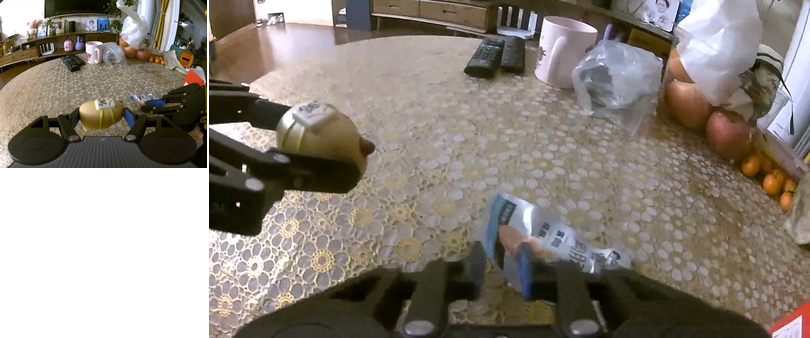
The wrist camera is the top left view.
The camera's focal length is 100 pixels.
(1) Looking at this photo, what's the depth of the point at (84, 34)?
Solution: 141.8 cm
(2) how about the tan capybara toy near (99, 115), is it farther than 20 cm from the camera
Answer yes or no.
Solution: no
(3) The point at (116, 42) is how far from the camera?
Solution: 152.7 cm
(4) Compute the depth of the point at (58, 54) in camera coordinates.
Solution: 140.7 cm
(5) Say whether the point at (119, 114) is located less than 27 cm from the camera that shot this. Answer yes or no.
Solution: yes
